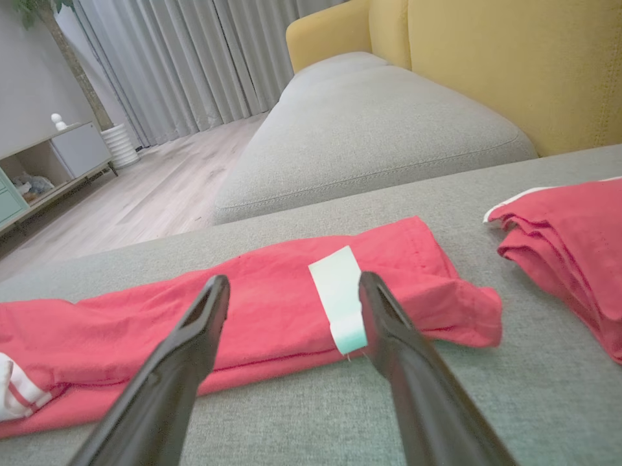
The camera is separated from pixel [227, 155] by 92 in.
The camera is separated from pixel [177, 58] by 130 in.
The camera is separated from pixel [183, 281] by 9 in.
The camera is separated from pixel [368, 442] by 5 in.
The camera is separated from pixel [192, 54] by 129 in.
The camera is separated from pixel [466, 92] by 32 in.
